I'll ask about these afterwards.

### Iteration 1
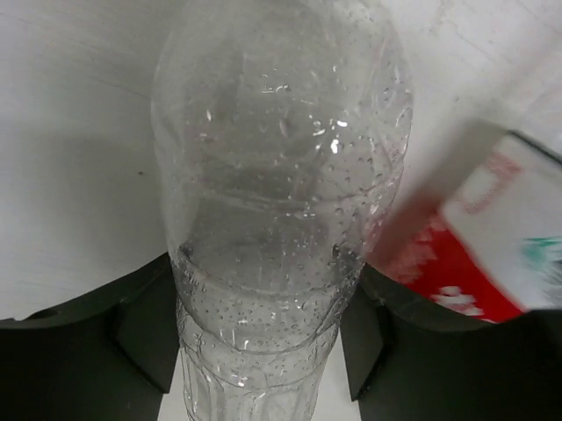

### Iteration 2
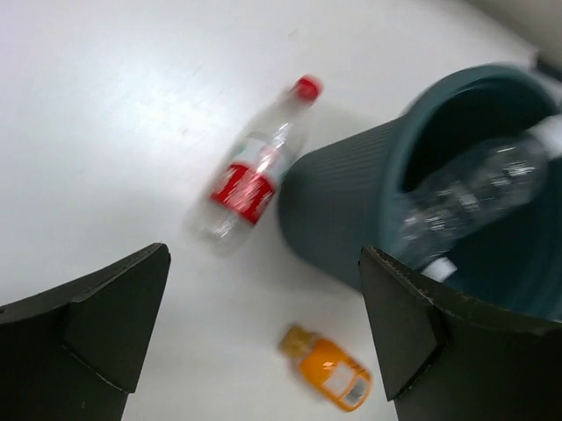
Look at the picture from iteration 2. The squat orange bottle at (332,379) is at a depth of 42.3 cm.
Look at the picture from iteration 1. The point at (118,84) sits 10.4 cm from the camera.
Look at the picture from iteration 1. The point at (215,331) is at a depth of 11.7 cm.
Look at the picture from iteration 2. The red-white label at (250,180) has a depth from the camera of 37.3 cm.
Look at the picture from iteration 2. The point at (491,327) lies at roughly 6.2 cm from the camera.
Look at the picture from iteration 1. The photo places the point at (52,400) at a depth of 6.2 cm.
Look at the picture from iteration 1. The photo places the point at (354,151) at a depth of 12.5 cm.
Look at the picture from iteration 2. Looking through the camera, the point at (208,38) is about 41.1 cm away.
